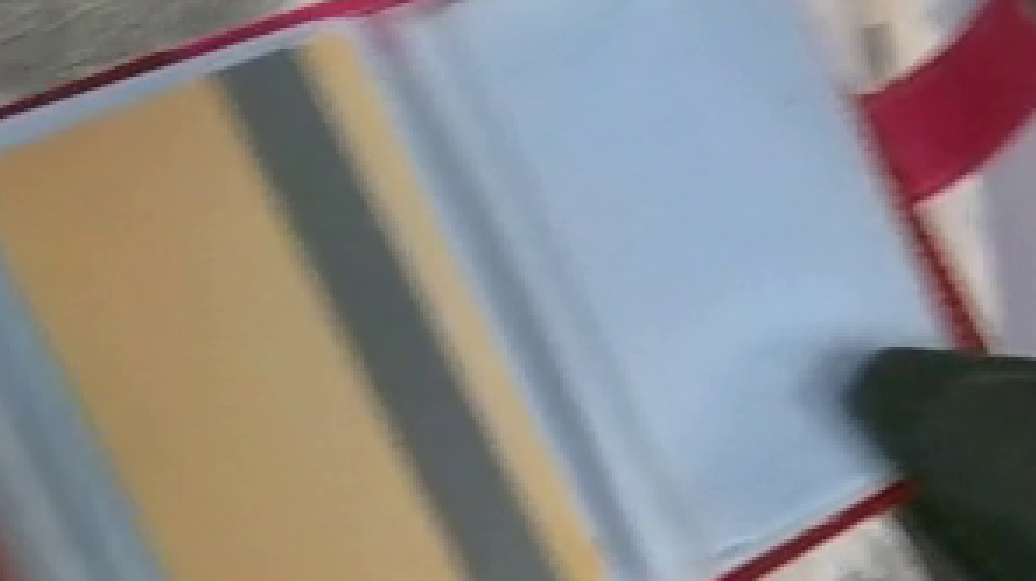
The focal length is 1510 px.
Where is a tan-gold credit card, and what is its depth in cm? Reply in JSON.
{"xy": [218, 239], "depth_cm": 20.2}
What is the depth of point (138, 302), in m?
0.197
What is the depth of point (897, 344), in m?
0.234
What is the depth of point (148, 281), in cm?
19.7
